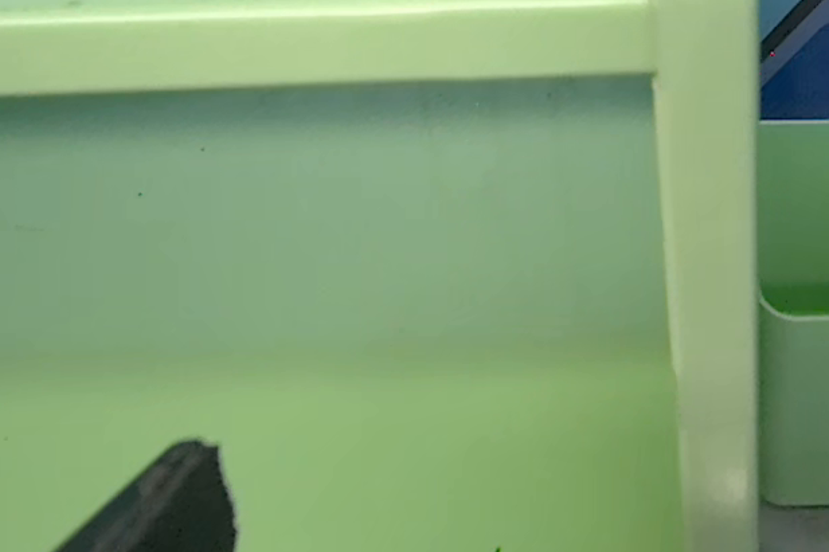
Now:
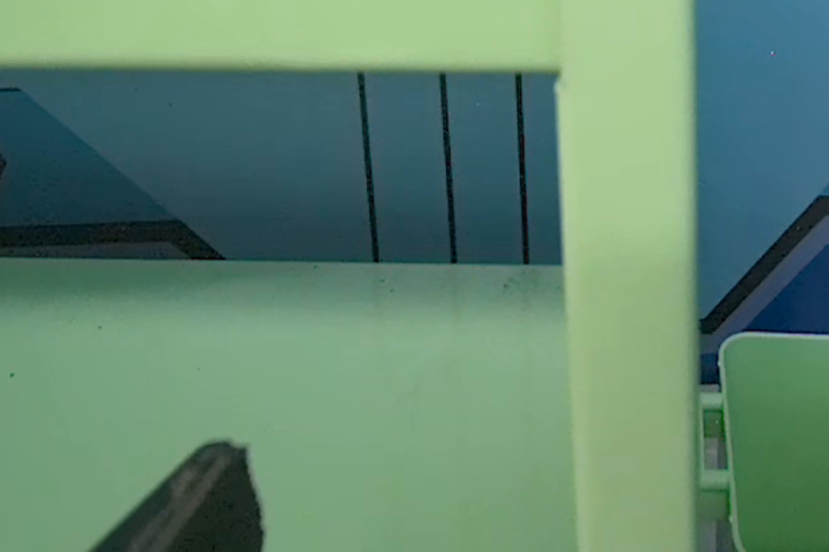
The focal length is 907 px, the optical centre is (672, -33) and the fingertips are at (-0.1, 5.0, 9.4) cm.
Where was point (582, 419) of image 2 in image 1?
[667, 301]
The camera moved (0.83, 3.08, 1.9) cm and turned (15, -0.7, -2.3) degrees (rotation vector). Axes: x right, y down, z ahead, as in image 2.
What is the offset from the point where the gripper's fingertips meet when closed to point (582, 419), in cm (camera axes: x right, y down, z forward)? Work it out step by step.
In image 1: (667, 301)
Lens distortion: small
Without the rotation = (667, 301) rotated by (-15, 0.7, 2.3) degrees = (658, 607)
Shift in y = 607 - 419 = 188 px
Pixels from centre = 607 - (-33) = 640 px
Depth = (focal length * move down - pixels from centre * move ahead) / shift = (907 * 3.08 - 640 * 1.9) / 188 = (2793.56 - 1216) / 188 = 1577.56 / 188 = 8.4 cm
Right of the camera ≈ -0.8 cm
Down from the camera ≈ 3.9 cm
From the fingertips = (right, down, depth) - fingertips = (-0.8, 3.9, 8.4) - (-0.1, 5.0, 9.4) = (-0.7, -1.1, -1.0) cm
Between the fingers? maybe
